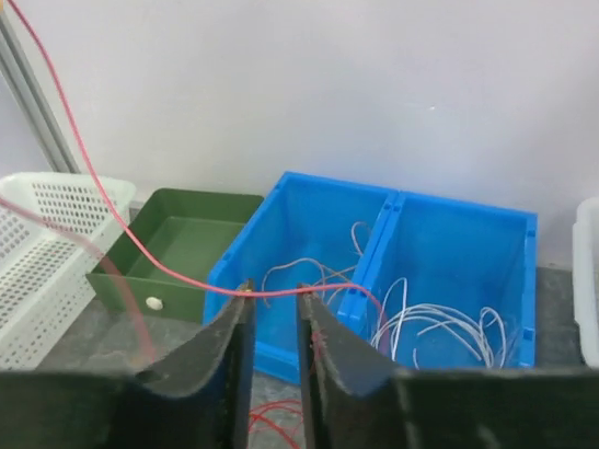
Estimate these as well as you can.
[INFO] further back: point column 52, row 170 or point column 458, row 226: point column 52, row 170
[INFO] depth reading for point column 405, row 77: 0.50 m
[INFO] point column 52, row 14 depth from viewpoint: 0.58 m
